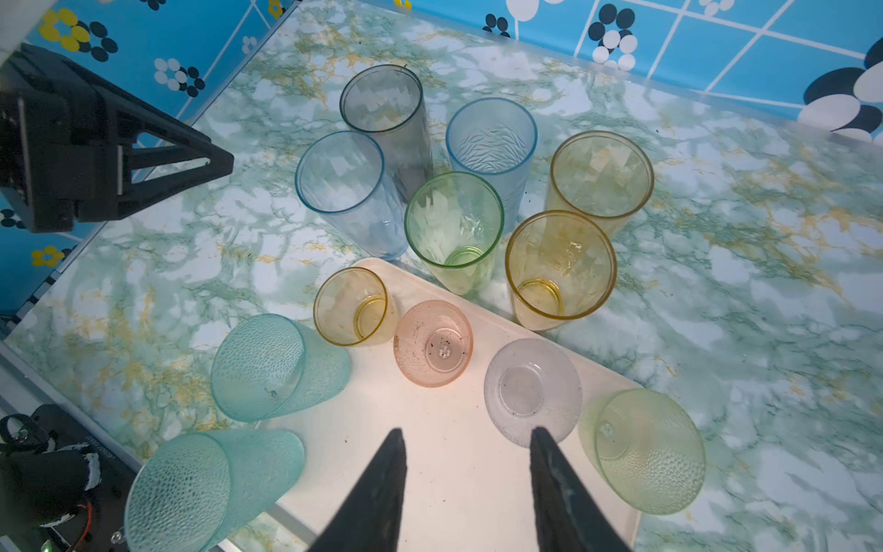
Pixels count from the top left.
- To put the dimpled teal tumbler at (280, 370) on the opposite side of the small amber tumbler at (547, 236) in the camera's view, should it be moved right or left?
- right
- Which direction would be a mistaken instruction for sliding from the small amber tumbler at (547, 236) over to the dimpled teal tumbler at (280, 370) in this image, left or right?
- right
